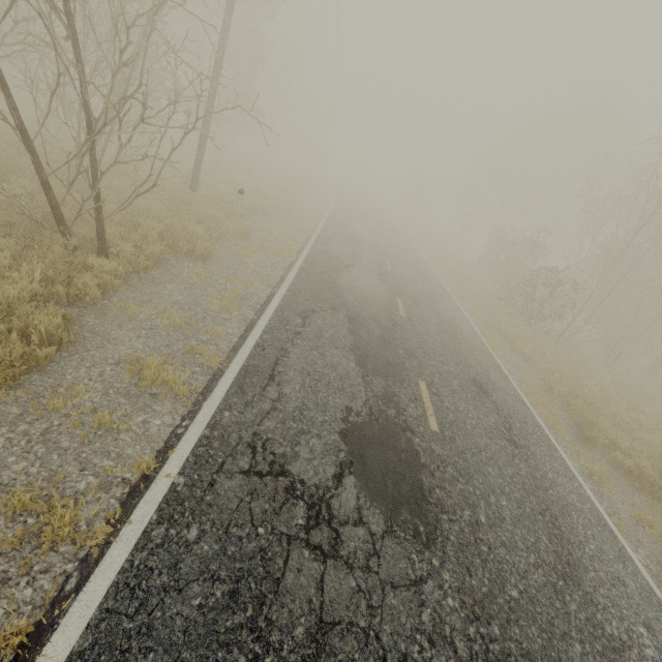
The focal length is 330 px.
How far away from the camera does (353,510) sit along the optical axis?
391cm

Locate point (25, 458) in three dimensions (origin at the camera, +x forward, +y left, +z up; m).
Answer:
(3.21, 2.96, -1.24)

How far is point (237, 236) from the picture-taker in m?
11.0

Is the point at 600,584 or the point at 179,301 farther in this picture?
the point at 179,301

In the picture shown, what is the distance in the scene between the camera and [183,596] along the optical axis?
269cm

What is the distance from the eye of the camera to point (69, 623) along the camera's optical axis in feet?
7.70

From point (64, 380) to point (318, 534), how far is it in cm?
355

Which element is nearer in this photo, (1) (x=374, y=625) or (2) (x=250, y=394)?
(1) (x=374, y=625)

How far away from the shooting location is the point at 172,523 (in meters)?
3.10

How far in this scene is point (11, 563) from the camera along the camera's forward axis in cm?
258

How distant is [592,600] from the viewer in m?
4.28

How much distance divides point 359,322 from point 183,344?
4447 mm

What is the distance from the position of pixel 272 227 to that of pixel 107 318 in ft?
30.9

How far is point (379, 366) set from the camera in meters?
7.02

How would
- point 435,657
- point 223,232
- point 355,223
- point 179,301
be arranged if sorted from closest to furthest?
1. point 435,657
2. point 179,301
3. point 223,232
4. point 355,223

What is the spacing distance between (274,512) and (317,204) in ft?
73.9

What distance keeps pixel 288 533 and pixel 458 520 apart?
2404 millimetres

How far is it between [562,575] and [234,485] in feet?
14.7

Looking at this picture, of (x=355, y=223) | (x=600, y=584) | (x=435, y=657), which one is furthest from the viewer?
(x=355, y=223)

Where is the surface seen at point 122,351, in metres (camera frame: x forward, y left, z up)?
(4.84, 3.05, -0.29)

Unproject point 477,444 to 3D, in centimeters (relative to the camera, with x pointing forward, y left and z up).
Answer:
(612, -271, -209)

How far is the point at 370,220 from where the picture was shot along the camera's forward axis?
25.5 metres

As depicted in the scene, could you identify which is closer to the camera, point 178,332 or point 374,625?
point 374,625
